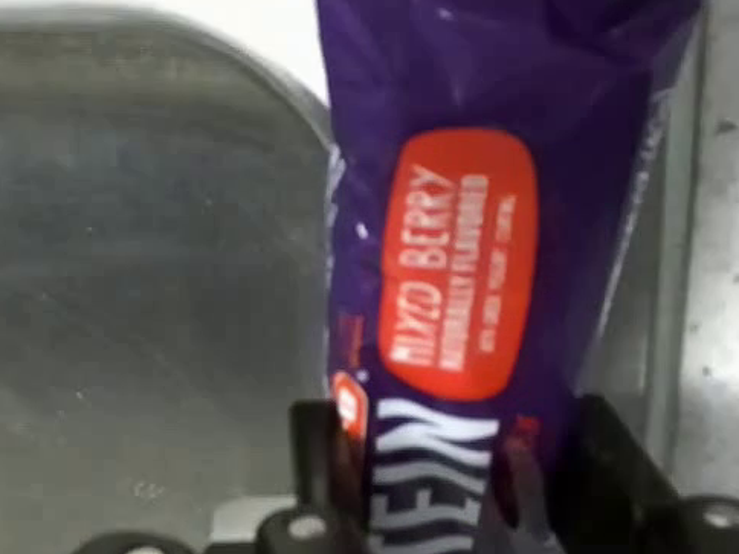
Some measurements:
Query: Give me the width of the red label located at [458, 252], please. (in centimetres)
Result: approx. 1.8 cm
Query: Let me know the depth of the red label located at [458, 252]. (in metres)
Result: approx. 0.138 m
